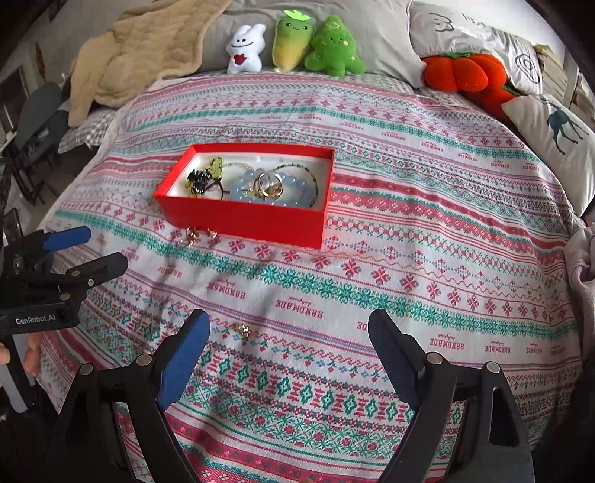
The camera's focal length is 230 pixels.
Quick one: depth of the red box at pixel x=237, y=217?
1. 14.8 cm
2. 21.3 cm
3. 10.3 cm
2

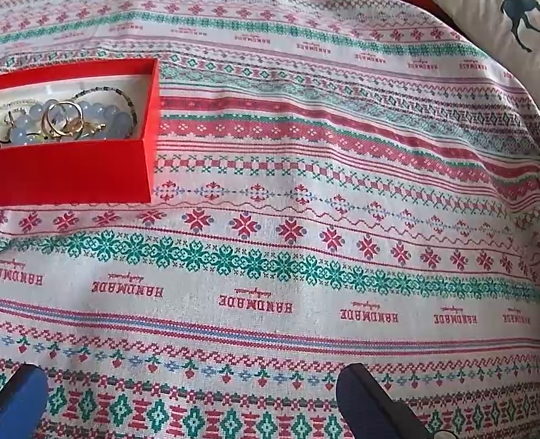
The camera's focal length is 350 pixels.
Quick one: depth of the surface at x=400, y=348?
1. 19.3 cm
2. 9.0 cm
1

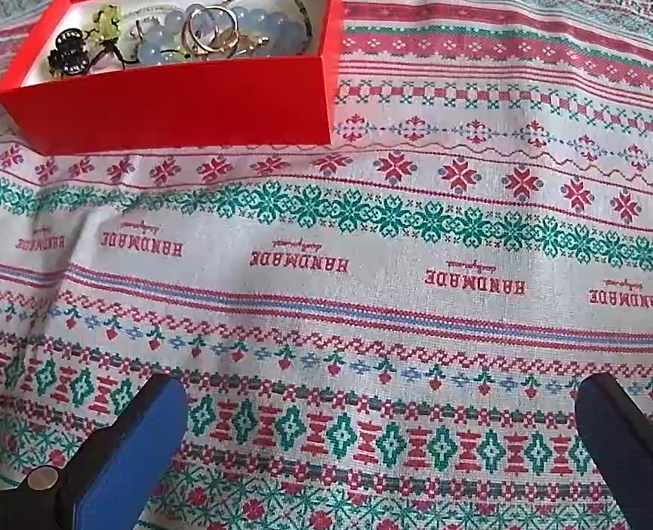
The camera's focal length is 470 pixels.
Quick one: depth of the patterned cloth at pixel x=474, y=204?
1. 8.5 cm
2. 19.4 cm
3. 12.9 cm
2

